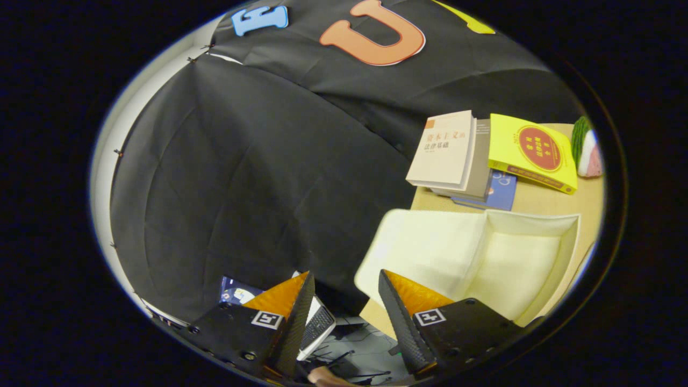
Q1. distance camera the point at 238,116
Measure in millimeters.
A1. 556 millimeters.

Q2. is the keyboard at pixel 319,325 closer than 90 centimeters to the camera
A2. Yes.

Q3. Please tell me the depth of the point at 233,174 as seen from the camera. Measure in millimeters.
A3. 614 millimeters.

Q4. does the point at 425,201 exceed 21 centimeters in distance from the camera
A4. Yes.

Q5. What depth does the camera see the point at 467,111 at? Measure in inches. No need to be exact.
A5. 14 inches.

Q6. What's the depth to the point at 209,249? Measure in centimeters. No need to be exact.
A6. 60 centimeters.

